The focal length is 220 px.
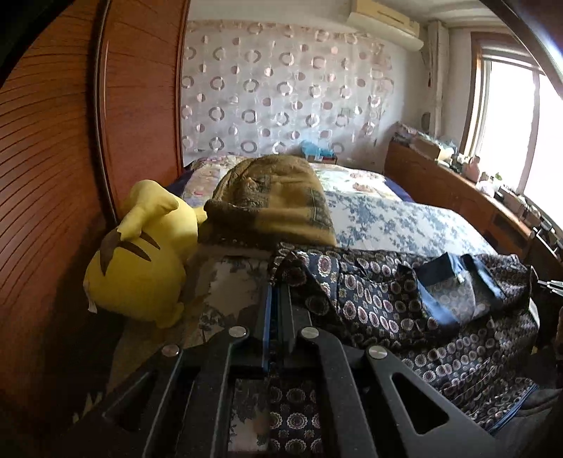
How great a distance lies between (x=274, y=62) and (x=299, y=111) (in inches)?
21.06

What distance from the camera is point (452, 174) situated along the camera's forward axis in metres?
1.200

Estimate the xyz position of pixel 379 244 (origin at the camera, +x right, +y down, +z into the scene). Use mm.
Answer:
(155, 11, 301)

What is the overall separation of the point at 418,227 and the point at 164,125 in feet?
3.471

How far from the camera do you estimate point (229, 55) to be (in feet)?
4.505

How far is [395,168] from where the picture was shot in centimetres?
190.1

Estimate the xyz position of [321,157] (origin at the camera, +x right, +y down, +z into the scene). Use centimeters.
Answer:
(40.8, -70.9, 183.4)

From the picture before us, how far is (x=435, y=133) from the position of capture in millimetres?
1524

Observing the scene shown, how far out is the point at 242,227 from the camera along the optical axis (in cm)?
24.2

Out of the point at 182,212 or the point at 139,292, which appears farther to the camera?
the point at 182,212

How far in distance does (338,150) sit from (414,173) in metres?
0.777

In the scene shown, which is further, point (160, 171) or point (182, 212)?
point (160, 171)

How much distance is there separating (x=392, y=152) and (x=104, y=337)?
8.169ft

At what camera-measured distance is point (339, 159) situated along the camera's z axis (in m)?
2.017

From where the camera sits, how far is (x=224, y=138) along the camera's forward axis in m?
1.841

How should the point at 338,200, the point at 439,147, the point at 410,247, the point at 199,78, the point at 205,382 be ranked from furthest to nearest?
the point at 199,78 → the point at 439,147 → the point at 338,200 → the point at 410,247 → the point at 205,382

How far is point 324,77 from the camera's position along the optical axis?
5.112 feet

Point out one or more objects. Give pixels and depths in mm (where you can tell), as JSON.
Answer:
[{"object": "folded olive blanket", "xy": [271, 204]}, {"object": "wooden wardrobe", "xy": [53, 176]}, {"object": "dark navy garment", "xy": [380, 303]}, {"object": "yellow plush toy", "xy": [137, 254], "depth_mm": 353}]
